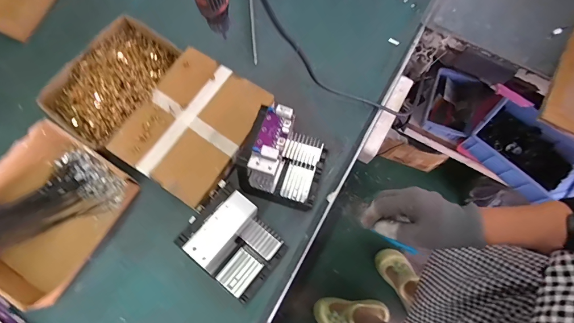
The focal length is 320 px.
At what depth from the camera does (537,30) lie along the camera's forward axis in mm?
638

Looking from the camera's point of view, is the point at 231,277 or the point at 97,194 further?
the point at 97,194

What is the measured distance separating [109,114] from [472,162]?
0.951 metres

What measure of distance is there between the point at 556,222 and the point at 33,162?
0.704 meters

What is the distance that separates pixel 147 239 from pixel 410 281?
0.909 m

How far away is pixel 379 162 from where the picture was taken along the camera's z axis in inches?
51.20

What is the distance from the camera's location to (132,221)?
0.507 metres

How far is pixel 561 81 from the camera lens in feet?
1.801

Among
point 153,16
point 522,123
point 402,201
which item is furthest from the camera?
point 522,123

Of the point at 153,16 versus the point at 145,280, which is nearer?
the point at 145,280

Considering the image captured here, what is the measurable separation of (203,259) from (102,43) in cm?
41.1

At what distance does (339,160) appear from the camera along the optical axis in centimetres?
54.6

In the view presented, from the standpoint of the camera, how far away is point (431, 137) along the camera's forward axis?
38.56 inches

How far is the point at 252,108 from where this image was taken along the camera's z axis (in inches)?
19.39

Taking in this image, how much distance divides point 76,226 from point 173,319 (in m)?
0.208

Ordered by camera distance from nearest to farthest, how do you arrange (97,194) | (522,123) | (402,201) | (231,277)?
1. (402,201)
2. (231,277)
3. (97,194)
4. (522,123)

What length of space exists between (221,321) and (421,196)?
32.6 centimetres

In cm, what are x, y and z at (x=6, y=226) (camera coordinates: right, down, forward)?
(-41.3, 9.5, 47.0)

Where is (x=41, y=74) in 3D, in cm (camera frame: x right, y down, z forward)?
(-44.9, -15.9, 58.3)

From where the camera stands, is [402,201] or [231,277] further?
[231,277]

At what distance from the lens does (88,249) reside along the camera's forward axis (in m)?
0.491

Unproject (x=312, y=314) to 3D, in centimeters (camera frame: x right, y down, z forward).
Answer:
(9.2, 55.5, 118.2)

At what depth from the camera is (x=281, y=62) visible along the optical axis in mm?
586
